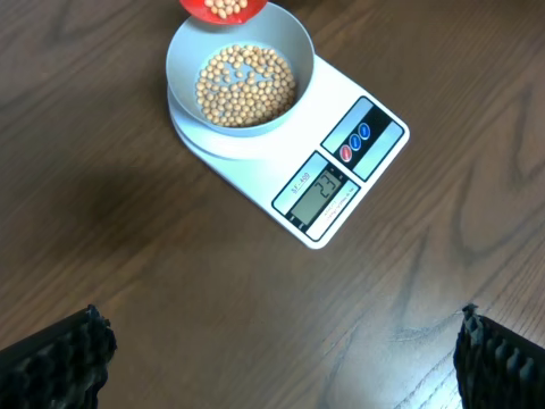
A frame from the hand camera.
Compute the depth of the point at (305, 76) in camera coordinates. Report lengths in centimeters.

31.3 centimeters

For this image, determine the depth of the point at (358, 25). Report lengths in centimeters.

39.8 centimeters

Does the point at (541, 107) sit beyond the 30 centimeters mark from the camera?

yes

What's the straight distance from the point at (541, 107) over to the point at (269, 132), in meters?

0.289 meters

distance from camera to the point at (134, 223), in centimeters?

35.7 centimeters

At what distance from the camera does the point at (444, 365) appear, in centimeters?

32.0 centimeters

